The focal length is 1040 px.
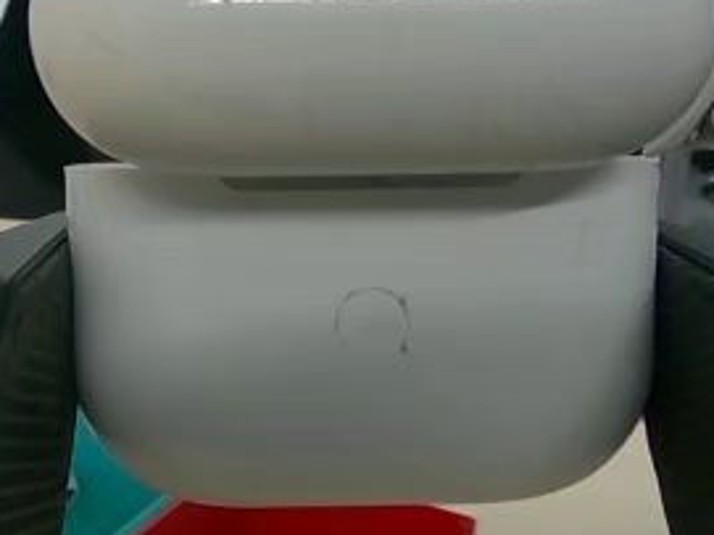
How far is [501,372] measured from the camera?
0.087m

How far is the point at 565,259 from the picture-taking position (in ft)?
0.282

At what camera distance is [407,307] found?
0.086 meters

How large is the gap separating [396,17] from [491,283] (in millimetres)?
23

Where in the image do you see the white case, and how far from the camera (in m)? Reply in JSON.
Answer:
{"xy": [367, 212], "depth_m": 0.087}

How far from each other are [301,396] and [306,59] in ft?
0.094

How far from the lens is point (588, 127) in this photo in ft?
0.263

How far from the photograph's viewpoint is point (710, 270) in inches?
3.41

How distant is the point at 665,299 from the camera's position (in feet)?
0.304

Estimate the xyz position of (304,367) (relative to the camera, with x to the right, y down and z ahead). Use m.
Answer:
(-0.005, 0.008, 0.087)

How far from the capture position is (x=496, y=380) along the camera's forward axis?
87 millimetres

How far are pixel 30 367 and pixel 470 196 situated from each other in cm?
3.8

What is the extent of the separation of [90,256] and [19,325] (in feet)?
0.039

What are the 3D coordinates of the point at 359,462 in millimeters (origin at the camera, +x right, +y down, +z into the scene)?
(0, 17, 90)

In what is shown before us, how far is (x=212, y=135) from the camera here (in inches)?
3.12
